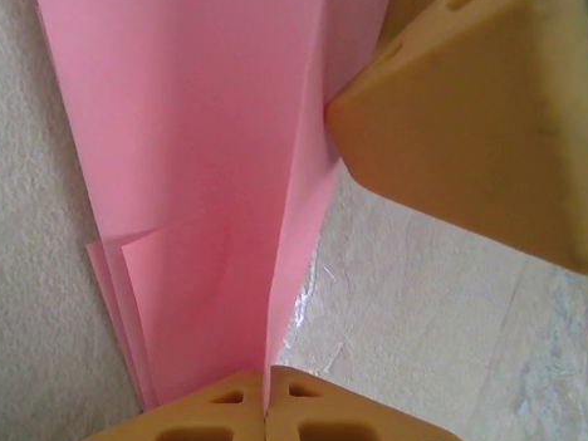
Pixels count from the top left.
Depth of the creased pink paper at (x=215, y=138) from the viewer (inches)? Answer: Approximately 3.6 in
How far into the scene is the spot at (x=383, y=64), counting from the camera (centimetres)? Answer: Approximately 6.7 cm
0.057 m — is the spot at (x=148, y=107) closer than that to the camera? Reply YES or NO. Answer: NO
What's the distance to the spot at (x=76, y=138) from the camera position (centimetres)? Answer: Approximately 7.9 cm
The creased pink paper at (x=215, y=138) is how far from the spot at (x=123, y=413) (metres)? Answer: Approximately 0.052 m
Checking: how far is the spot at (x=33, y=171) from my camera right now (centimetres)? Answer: Approximately 7.6 cm
